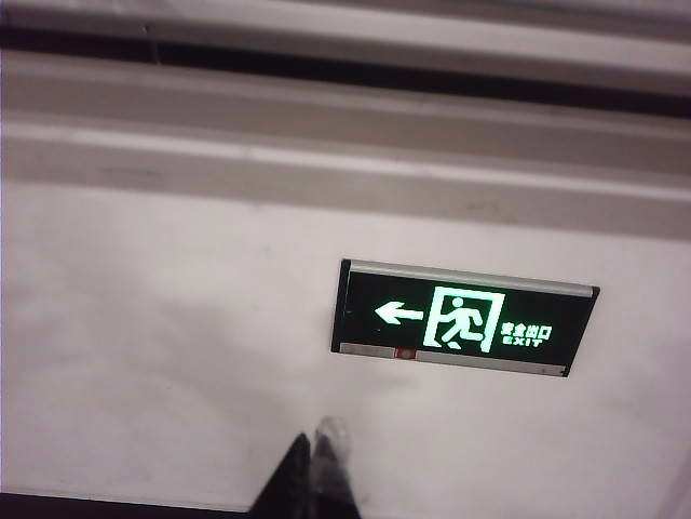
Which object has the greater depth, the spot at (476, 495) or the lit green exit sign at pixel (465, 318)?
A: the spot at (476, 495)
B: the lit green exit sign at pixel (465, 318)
A
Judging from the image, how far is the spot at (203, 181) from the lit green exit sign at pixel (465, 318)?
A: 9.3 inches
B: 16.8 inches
B
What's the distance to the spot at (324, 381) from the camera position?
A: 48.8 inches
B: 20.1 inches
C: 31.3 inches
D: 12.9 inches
C
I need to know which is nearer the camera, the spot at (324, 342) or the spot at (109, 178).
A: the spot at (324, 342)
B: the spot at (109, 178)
B
